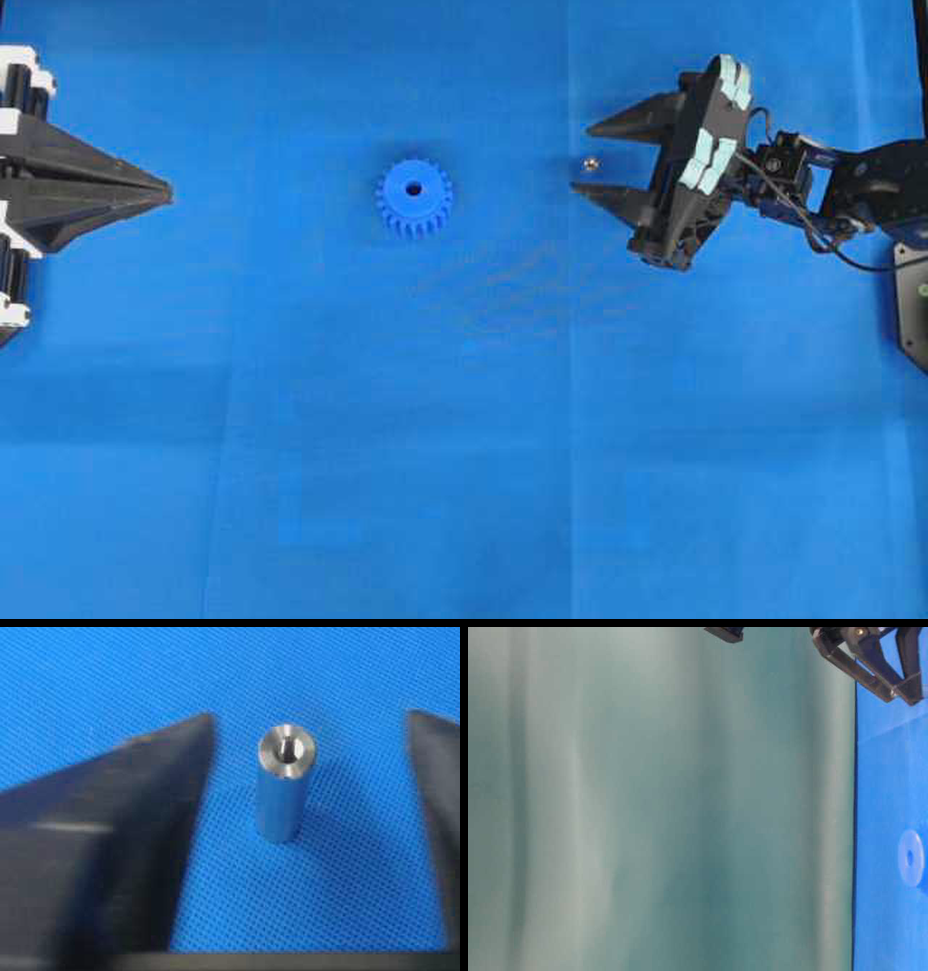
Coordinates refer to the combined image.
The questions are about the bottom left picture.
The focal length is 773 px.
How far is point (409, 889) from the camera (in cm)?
18.9
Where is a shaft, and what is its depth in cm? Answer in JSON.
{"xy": [284, 784], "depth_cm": 15.4}
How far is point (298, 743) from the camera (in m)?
0.154
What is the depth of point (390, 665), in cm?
22.1
